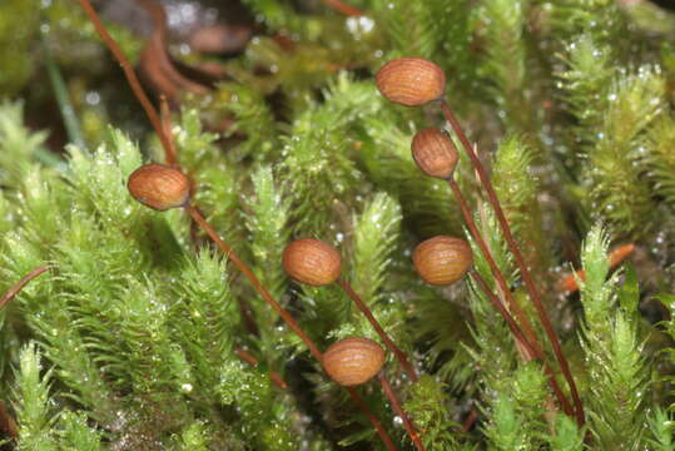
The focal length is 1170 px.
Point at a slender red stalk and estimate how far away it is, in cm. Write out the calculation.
Location: (519, 258)
Edge pixels: (443, 100), (584, 421)
Size in the image = √((584 - 443)² + (421 - 100)²) = 351 px
Real size ≈ 1.3 cm
Distance = focal length · real size / size in the image = 1170 · 1.3 / 351 = 4.3 cm
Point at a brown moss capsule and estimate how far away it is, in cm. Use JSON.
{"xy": [411, 82], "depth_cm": 4.3}
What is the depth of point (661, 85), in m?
0.052
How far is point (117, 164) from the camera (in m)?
0.051
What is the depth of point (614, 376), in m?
0.043
